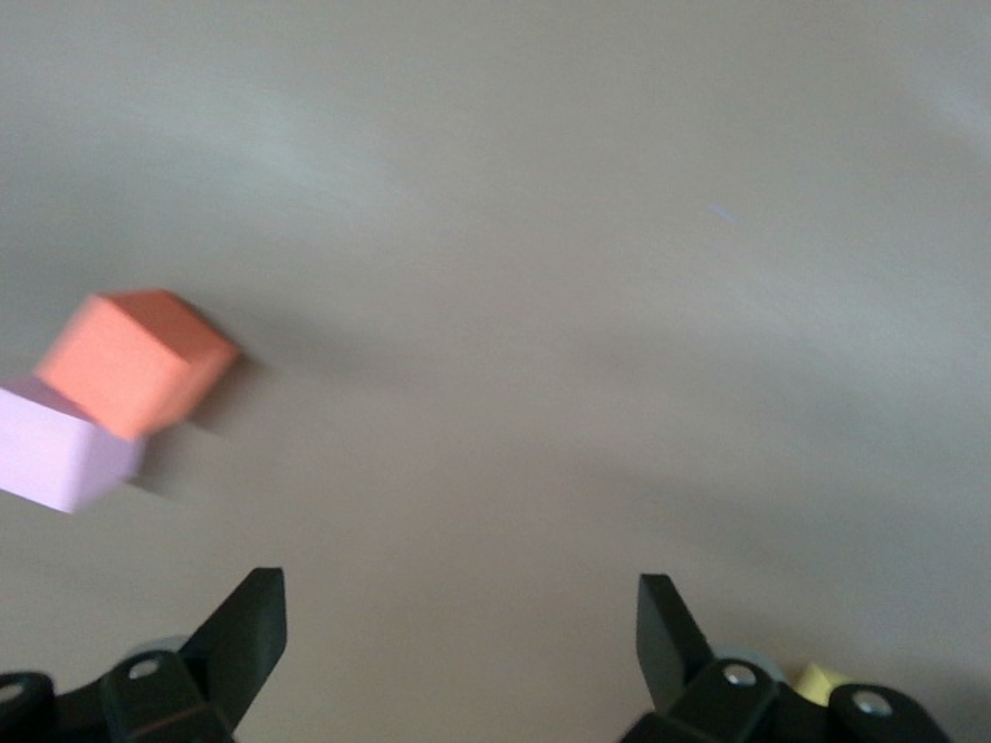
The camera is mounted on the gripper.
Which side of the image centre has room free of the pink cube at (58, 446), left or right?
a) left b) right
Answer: b
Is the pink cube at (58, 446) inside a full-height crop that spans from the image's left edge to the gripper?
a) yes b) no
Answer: a
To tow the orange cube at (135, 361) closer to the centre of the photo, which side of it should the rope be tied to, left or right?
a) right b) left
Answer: a
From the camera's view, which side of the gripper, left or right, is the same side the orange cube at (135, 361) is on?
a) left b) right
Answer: a
